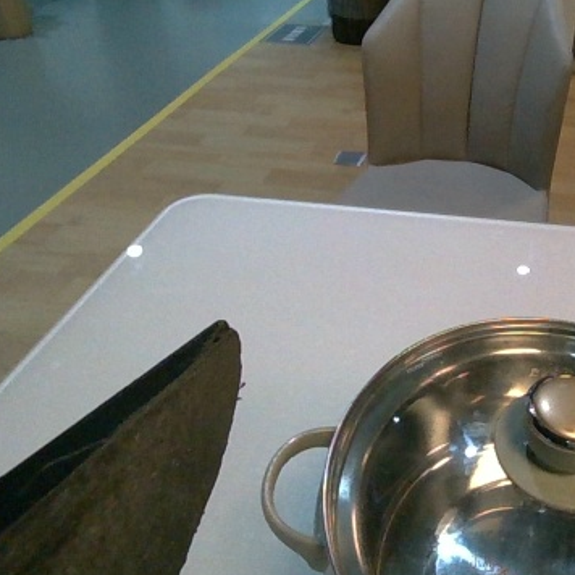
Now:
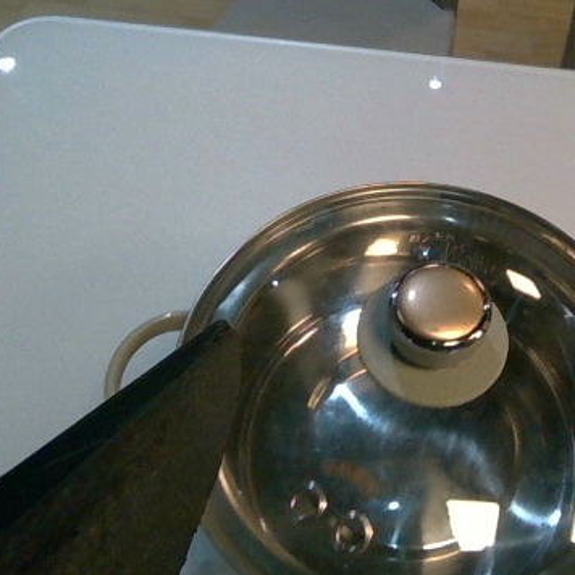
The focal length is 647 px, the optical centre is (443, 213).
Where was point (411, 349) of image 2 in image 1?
[547, 449]
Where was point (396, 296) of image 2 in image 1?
[532, 401]
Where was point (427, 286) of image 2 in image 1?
[561, 392]
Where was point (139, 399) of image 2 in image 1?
on the gripper
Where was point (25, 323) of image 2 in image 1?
hidden
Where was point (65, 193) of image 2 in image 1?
hidden
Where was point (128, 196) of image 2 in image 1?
[264, 344]
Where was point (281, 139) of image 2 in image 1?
[400, 297]
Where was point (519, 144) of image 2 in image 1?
out of view
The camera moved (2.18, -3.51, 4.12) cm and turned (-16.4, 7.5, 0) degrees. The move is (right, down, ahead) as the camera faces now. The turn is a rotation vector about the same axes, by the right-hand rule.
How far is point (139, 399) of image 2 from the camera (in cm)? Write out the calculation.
Match in image 1: it moves with the camera, so can't triangulate
Depth ~ 7.9 cm
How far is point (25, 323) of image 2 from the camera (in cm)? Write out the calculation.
Match in image 1: hidden, so can't triangulate
Depth ~ 46.0 cm
